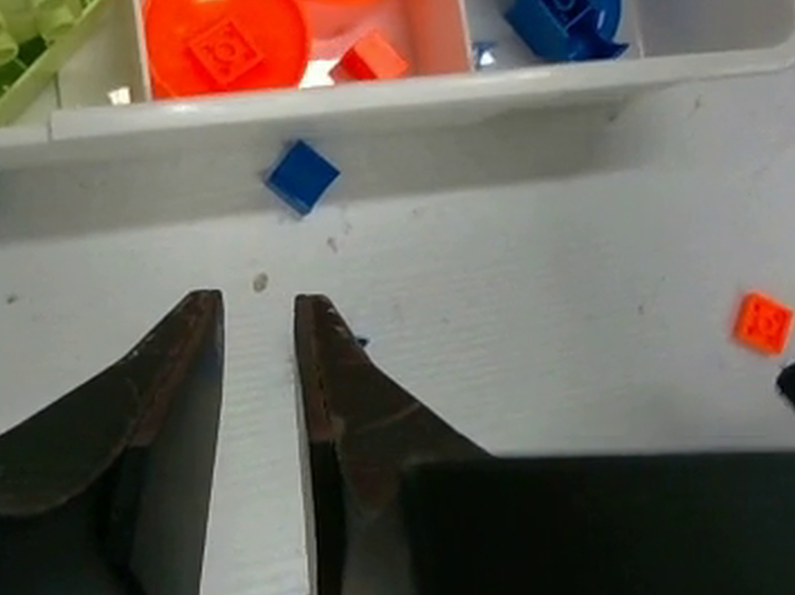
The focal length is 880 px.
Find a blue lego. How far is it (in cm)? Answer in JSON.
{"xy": [302, 180], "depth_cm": 26.1}
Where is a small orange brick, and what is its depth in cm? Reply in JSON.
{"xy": [764, 322], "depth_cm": 29.0}
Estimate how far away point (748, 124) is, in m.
0.300
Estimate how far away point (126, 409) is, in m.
0.093
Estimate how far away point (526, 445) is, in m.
0.270
